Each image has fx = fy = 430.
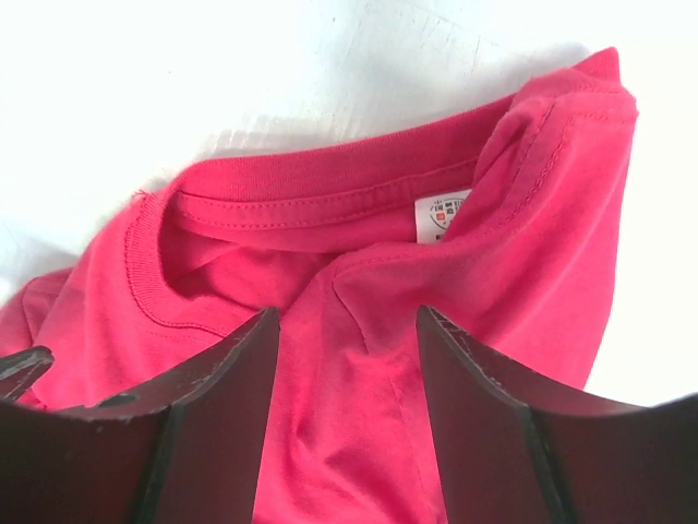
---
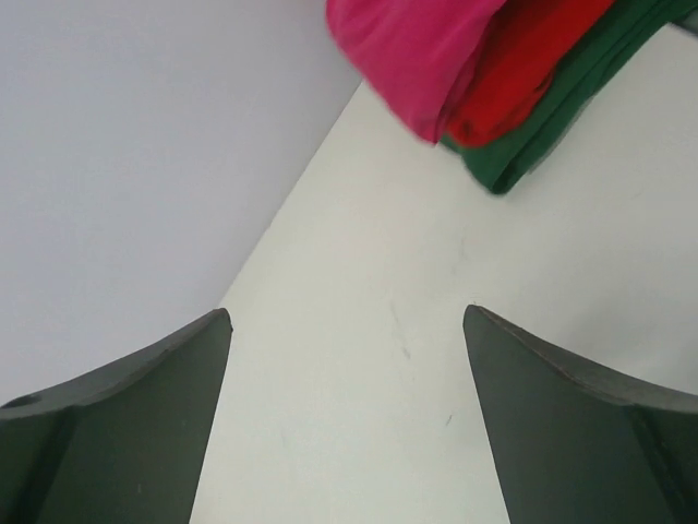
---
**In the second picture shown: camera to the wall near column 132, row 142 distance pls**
About 45.8 cm.

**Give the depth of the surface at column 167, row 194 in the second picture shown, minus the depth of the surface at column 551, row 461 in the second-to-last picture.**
47.1 cm.

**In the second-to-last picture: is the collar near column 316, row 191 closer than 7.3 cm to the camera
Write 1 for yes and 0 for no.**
0

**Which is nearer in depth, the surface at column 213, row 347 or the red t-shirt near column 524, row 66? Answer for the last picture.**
The surface at column 213, row 347.

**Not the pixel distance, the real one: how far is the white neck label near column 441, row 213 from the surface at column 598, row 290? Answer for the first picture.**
About 7.0 cm.

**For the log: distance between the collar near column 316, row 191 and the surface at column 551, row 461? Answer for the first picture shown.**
About 12.8 cm.

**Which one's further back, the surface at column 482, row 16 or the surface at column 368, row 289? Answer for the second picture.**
The surface at column 368, row 289.

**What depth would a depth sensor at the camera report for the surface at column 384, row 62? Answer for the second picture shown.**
About 32.1 cm.

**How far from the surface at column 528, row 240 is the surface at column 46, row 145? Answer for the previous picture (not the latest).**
About 19.7 cm.

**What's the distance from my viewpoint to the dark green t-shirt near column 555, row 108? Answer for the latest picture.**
About 30.0 cm.

